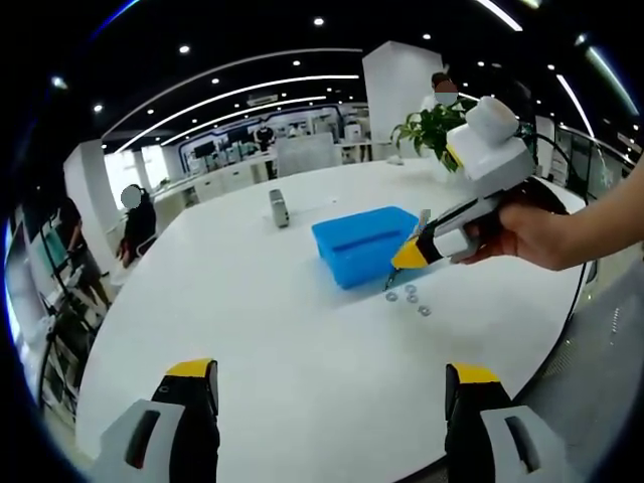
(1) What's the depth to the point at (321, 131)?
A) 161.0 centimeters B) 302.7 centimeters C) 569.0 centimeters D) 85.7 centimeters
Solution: B)
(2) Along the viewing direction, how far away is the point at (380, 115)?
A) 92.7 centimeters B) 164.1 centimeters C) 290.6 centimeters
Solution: C)
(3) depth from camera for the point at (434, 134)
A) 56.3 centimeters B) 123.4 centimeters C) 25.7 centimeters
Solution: A)
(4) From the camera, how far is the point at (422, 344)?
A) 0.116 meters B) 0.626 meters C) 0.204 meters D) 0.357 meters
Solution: C)
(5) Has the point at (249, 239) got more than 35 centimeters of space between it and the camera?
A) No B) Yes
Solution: B)
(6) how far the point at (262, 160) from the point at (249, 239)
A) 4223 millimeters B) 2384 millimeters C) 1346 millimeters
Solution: B)
